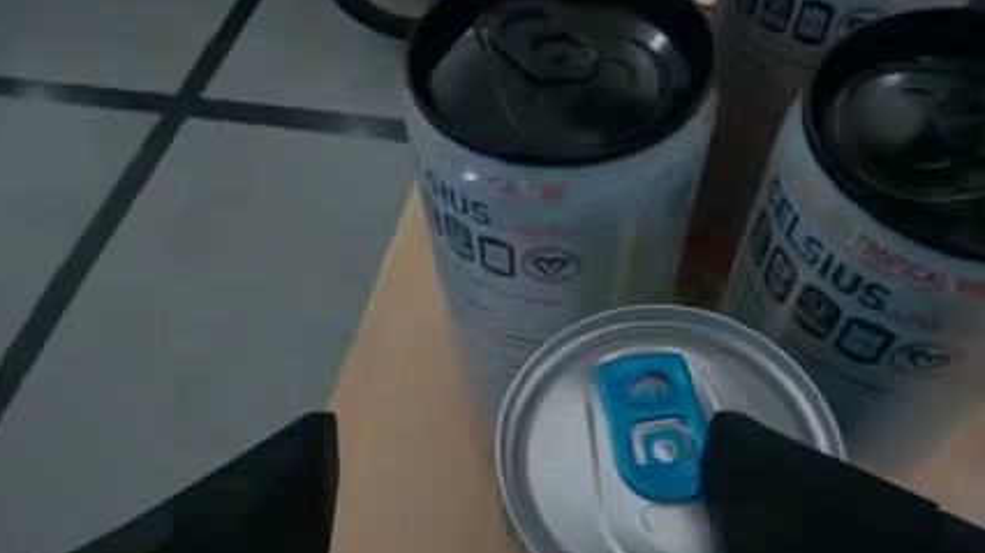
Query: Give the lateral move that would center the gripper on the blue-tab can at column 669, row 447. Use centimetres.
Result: 1.9 centimetres right
